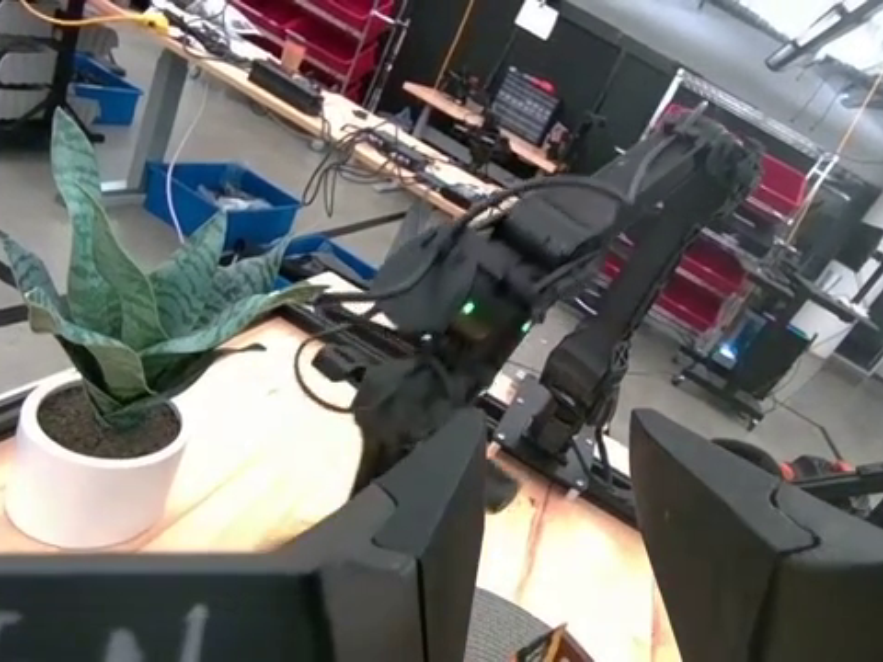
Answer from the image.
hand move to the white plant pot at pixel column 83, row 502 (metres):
0.270 left, 0.164 down and 0.207 forward
